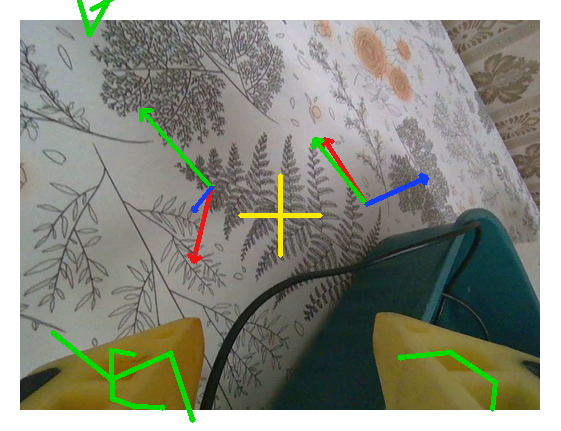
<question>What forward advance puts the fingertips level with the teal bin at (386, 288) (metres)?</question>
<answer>about 0.054 m</answer>
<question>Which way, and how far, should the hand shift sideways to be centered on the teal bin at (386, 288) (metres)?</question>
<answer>right: 0.049 m</answer>
